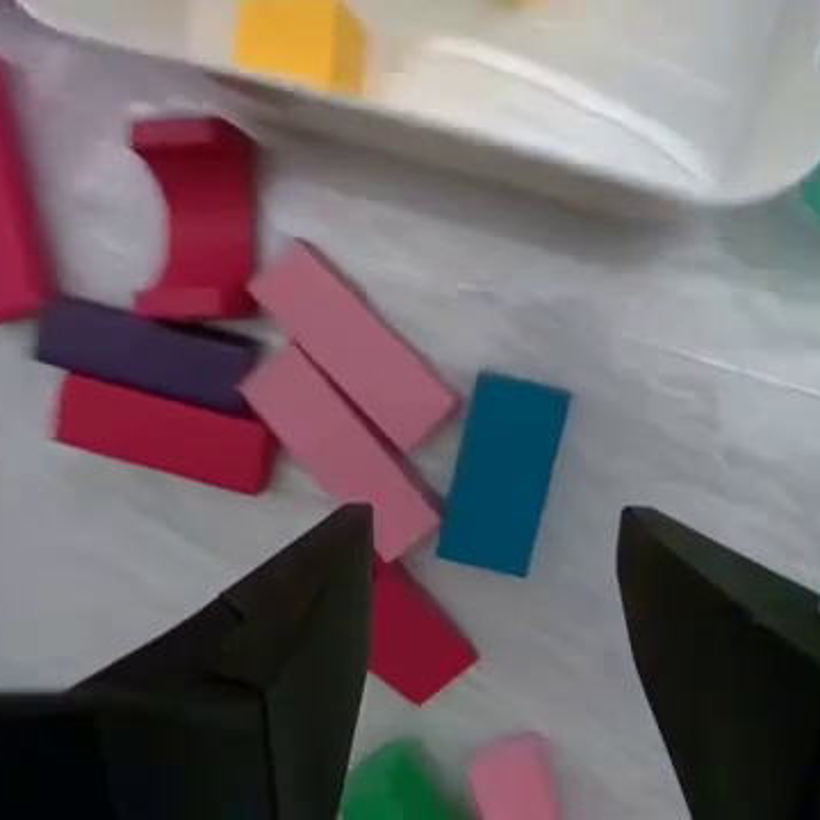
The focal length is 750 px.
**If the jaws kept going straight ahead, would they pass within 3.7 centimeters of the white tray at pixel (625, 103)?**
no

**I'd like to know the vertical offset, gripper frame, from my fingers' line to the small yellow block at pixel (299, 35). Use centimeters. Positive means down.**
-8.2

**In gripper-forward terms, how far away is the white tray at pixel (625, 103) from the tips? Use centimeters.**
14.8

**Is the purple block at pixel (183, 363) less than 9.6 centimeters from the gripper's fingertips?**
no

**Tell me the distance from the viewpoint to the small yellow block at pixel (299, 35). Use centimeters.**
20.8

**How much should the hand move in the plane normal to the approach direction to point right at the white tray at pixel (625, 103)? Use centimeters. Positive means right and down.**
[+4.7, -6.4]

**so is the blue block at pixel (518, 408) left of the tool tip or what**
no

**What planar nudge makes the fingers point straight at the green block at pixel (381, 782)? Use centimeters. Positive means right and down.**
[-2.9, +14.4]

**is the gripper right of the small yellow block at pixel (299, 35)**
yes

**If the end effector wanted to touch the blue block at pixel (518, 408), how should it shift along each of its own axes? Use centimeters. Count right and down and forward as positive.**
[+1.4, +2.5, +12.0]

